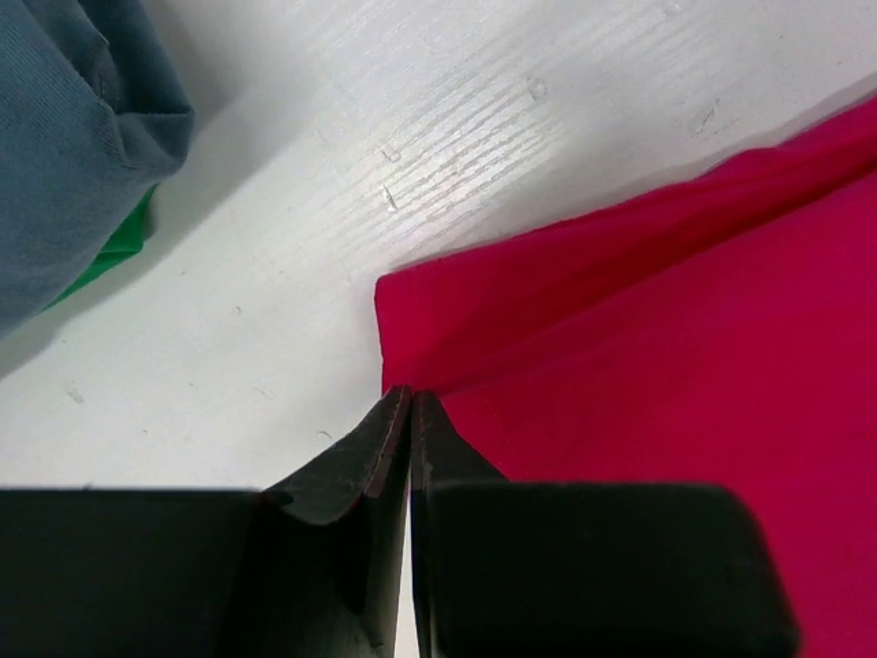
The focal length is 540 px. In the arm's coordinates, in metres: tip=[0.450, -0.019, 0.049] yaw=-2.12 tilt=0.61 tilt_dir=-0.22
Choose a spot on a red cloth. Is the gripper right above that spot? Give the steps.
Red cloth: at (680, 335)
Going straight down, the gripper lands at: (431, 368)
Offset right in the picture ≈ 0.072 m
Offset up in the picture ≈ 0.016 m
Picture right, in the arm's axes = (cos(yaw), sin(yaw)) = (cos(-2.12), sin(-2.12)) = (-0.522, -0.853)
Picture up, in the arm's axes = (-sin(yaw), cos(yaw)) = (0.853, -0.522)
Move = offset right × picture right + offset up × picture up = 0.072 × (-0.522, -0.853) + 0.016 × (0.853, -0.522) = (-0.024, -0.070) m
New position = tip + move = (0.450, -0.019) + (-0.024, -0.070) = (0.426, -0.089) m
Distance to move = √((-0.024)² + (-0.070)²) = 0.074 m
Lined up (within 0.02 m)? 0.074 ≥ 0.02, so no
